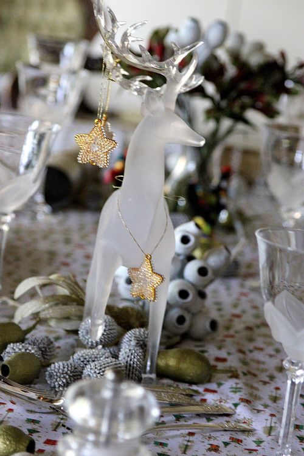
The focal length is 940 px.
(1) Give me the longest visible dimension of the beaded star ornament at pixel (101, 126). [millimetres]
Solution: 78 mm
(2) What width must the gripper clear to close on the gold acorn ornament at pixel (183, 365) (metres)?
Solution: 0.023 m
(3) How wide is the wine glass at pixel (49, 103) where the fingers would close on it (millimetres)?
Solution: 71 mm
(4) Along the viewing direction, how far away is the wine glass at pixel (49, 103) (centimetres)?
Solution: 112.1 cm
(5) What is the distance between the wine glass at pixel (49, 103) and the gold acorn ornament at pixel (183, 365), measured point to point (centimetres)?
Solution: 55.1 cm
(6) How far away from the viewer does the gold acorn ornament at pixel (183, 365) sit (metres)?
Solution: 0.649 m
